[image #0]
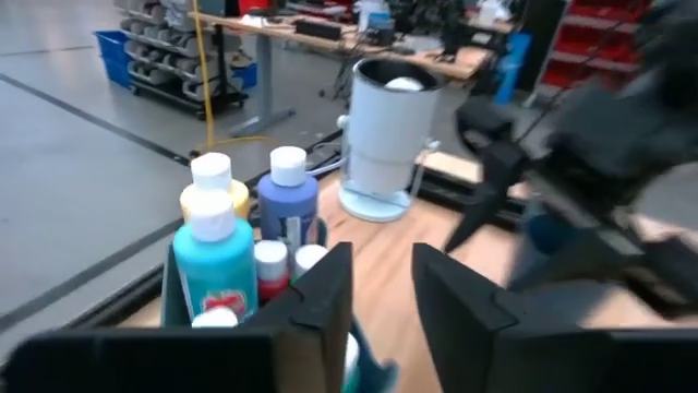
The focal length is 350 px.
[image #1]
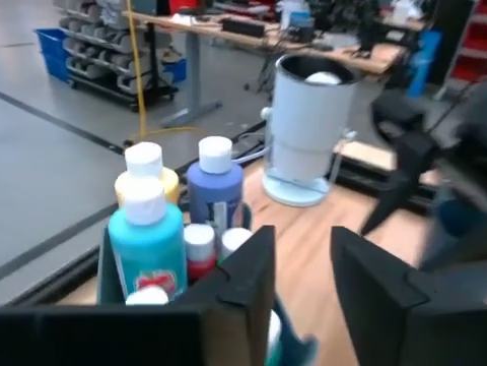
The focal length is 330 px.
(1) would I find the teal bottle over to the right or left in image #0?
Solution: left
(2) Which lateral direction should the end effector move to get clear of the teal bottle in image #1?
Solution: right
